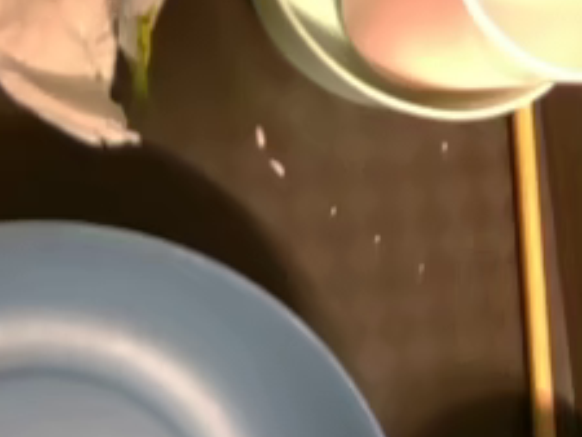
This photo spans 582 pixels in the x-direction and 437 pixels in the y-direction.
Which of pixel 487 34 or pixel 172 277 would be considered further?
pixel 172 277

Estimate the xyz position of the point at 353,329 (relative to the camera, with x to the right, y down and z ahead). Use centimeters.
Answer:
(2.0, 3.6, 28.0)

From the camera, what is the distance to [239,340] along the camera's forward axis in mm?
240

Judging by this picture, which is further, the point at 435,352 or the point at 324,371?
the point at 435,352

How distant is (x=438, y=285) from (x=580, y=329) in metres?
0.058

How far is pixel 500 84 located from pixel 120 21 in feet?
0.349

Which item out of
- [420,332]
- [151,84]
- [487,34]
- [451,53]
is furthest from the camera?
[420,332]

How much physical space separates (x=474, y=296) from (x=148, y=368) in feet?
0.377

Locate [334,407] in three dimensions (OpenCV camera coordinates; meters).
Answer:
(0.012, 0.053, 0.241)

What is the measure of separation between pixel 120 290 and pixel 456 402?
0.122 metres

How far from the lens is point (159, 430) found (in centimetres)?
25.4

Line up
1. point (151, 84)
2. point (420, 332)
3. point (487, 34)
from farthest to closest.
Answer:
point (420, 332)
point (151, 84)
point (487, 34)

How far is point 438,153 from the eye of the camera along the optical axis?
292 mm

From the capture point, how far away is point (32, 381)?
24.3 cm

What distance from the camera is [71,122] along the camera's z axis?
0.782 ft

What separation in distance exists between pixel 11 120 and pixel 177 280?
0.233 feet

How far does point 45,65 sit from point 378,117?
11.2 cm

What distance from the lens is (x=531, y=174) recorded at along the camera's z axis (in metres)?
0.299

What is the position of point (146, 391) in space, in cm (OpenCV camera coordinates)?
(-4.4, 5.2, 25.3)

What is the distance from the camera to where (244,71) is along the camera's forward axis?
270 millimetres

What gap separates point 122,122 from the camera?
9.67 inches

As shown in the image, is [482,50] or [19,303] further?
[19,303]

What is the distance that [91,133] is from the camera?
0.791 feet
